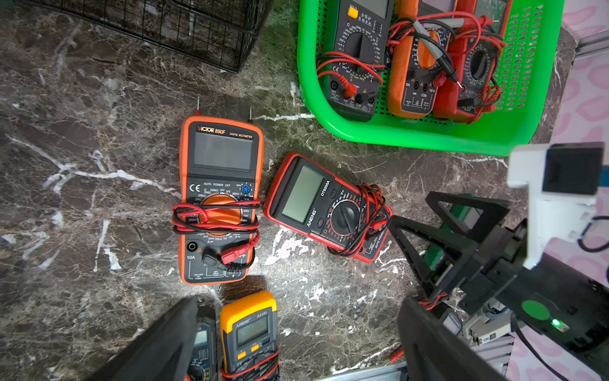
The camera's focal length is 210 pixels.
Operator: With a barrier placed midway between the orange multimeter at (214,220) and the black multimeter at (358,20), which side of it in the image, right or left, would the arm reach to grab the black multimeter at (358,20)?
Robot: Right
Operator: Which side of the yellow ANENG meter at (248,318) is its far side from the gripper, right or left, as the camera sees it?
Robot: Left
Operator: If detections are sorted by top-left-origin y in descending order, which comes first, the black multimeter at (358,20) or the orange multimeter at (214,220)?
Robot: The orange multimeter
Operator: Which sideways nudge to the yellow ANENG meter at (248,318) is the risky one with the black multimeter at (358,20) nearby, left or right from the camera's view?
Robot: Right
